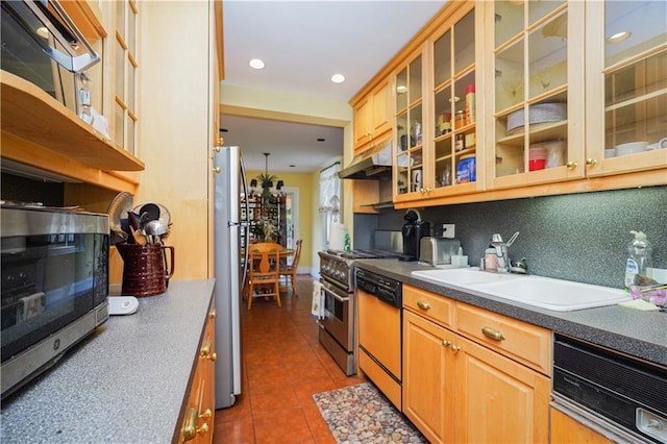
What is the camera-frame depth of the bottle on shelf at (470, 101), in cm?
182.7
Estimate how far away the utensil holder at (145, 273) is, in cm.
129.1
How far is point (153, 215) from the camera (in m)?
1.518
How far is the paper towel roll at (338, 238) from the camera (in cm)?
351.8
